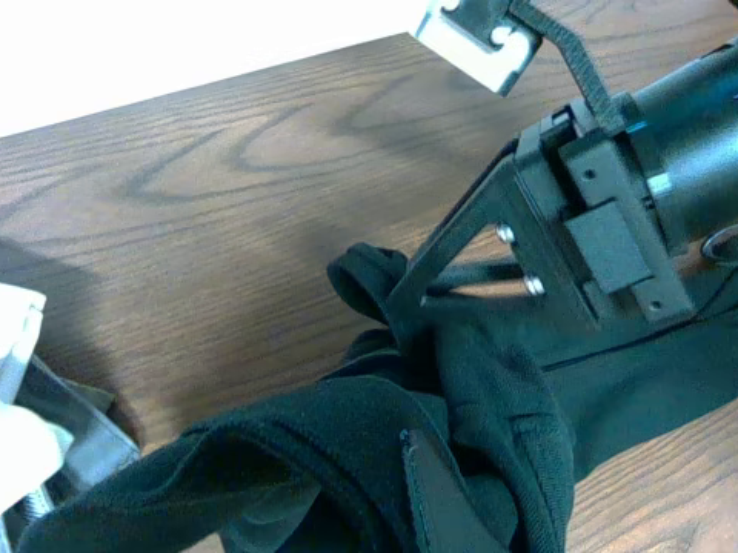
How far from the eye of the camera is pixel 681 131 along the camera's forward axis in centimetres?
14.8

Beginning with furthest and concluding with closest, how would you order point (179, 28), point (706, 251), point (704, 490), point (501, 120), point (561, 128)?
point (501, 120), point (179, 28), point (706, 251), point (704, 490), point (561, 128)

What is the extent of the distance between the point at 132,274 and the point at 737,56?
1.303 ft

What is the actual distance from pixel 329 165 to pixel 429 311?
289 millimetres

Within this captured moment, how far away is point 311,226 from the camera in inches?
16.95

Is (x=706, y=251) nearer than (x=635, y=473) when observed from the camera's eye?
No

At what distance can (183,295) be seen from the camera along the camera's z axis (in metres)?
0.395

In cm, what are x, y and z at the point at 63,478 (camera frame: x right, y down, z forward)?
(-18.0, 11.9, 30.0)

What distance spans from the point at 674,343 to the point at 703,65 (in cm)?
28.1

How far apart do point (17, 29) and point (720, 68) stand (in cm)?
46.3

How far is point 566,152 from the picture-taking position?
0.144m

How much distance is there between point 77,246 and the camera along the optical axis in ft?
1.340

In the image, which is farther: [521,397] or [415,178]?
[415,178]

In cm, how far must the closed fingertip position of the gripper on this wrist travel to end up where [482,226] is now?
9.8

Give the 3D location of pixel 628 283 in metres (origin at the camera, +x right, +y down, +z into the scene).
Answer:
(0.079, 0.002, 0.148)

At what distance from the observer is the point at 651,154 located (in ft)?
0.492

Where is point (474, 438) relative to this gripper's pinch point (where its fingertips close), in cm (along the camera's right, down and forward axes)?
(3.1, 2.0, 6.8)

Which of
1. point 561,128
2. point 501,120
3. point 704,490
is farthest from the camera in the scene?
point 501,120

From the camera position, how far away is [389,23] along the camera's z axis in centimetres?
53.3

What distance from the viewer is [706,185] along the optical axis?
0.483 feet

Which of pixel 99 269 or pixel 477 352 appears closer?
pixel 477 352

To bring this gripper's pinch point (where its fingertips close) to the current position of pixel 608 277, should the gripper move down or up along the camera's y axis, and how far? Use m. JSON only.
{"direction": "up", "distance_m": 0.034}

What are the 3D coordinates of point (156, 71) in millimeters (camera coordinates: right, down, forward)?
(-195, -188, 465)

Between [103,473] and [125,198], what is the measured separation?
226 millimetres

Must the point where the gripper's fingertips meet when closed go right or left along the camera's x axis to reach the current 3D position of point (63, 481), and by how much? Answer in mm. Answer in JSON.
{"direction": "left", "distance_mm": 183}

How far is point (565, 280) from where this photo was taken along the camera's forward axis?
0.162 meters

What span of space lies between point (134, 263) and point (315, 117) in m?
0.213
